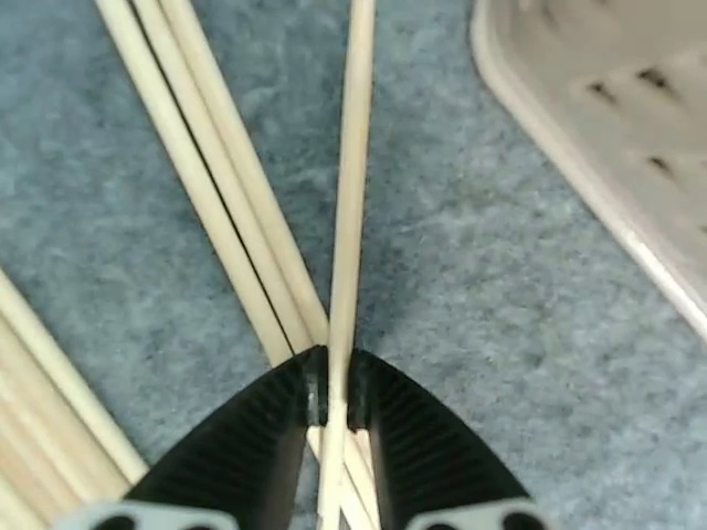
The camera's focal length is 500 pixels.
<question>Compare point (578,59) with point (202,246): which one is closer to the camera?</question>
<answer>point (578,59)</answer>
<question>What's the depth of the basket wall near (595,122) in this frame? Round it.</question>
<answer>approximately 9 centimetres</answer>
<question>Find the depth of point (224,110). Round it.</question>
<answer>approximately 11 centimetres</answer>
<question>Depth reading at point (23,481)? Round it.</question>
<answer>approximately 13 centimetres</answer>
